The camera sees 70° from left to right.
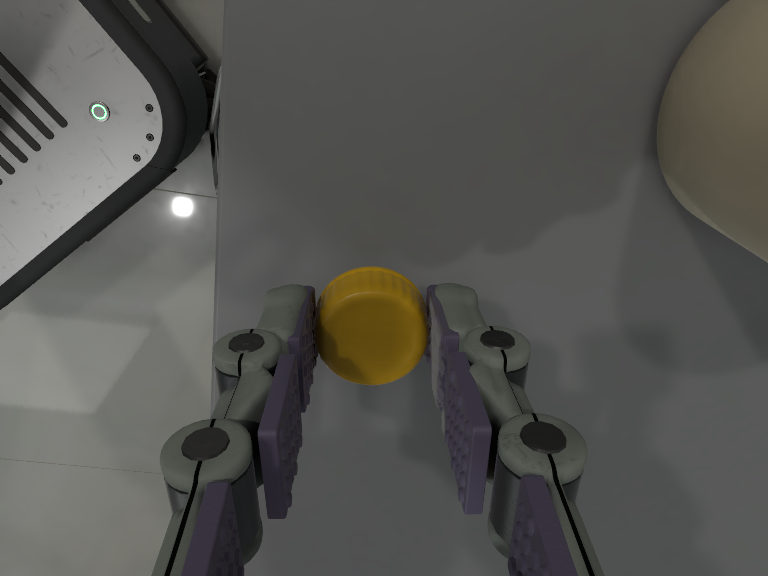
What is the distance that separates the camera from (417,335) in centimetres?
14.4

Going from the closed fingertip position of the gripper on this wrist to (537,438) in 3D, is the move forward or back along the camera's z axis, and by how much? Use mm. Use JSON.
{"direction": "back", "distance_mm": 45}

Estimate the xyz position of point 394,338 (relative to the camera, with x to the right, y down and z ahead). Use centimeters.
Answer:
(0.3, 1.3, 14.4)

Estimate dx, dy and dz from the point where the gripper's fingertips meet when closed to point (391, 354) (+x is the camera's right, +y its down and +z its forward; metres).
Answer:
(0.005, 0.001, 0.008)

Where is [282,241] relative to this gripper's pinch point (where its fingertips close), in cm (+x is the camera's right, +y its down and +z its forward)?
(-3.0, -3.2, 4.0)

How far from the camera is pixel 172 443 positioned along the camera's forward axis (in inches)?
3.64

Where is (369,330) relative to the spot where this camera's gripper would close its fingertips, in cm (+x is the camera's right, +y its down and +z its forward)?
(-0.1, -0.6, 0.4)

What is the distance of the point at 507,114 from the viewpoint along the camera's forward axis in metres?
0.163

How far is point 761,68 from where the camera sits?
0.121m

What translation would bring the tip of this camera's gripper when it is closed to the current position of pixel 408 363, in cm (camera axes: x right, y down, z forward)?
(1.0, 0.3, 0.9)

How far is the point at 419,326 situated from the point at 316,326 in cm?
2.7

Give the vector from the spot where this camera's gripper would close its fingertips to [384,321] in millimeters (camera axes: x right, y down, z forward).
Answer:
(3, -8, 3)

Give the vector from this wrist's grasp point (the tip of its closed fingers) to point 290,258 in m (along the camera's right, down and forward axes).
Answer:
(-0.028, -0.027, 0.043)

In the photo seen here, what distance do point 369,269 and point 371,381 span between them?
0.101 feet

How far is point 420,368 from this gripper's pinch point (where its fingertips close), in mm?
67

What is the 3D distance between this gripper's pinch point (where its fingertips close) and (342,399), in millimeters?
74

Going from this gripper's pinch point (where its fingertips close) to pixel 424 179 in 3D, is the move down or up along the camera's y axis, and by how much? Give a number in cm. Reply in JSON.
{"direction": "up", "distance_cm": 5.1}

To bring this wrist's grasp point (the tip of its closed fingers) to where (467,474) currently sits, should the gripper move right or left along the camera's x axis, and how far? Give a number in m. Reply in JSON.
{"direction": "right", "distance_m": 0.019}

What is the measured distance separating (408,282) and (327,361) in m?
0.031

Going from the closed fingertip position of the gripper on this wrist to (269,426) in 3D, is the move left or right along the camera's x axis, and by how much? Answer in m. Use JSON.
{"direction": "left", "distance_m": 0.017}
